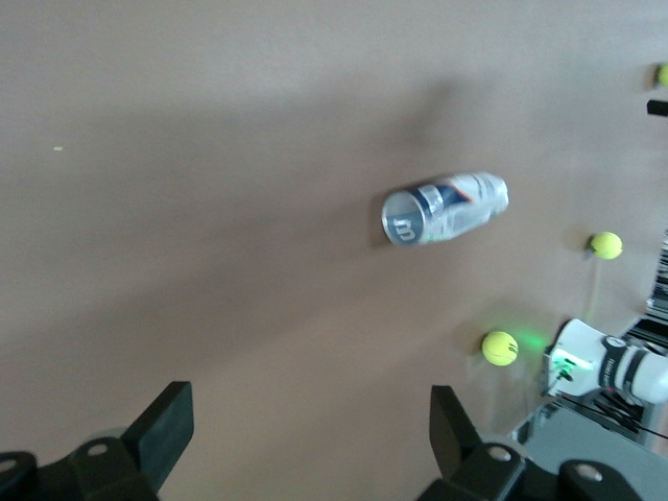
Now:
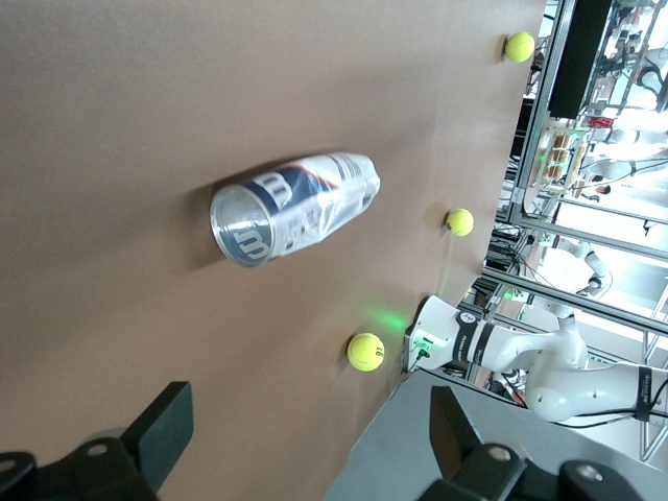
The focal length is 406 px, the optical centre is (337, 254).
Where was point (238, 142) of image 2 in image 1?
[403, 163]
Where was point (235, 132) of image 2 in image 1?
[401, 156]
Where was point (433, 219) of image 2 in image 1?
[575, 241]
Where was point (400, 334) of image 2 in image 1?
[539, 352]
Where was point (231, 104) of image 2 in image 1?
[400, 138]
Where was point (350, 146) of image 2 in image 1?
[486, 168]
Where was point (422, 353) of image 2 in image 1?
[563, 374]
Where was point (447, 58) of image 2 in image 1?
[582, 93]
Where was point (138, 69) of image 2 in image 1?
[351, 119]
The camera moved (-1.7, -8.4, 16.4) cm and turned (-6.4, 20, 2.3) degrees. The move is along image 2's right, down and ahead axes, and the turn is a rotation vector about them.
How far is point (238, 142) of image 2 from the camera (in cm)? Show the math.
Match in image 1: (403, 163)
Lens distortion: small
With the camera's turn undone = (403, 163) rotated by (6.4, -20, -2.3) degrees = (255, 113)
Shift in y = 113 - 142 = -29 px
Pixels from centre = 113 - 254 = -141 px
Depth = (focal length × move down - pixels from centre × move ahead) / shift = (406 × (-8.4) - (-141) × 16.4) / (-29) = (-3410.4 - (-2312.4)) / (-29) = -1098 / (-29) = 37.9 cm
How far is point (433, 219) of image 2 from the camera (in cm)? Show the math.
Match in image 1: (575, 241)
Lens distortion: small
With the camera's turn undone = (575, 241) rotated by (6.4, -20, -2.3) degrees = (411, 193)
Shift in y = 193 - 219 = -26 px
Pixels from centre = 193 - 254 = -61 px
Depth = (focal length × move down - pixels from centre × move ahead) / shift = (406 × (-8.4) - (-61) × 16.4) / (-26) = (-3410.4 - (-1000.4)) / (-26) = -2410 / (-26) = 92.7 cm
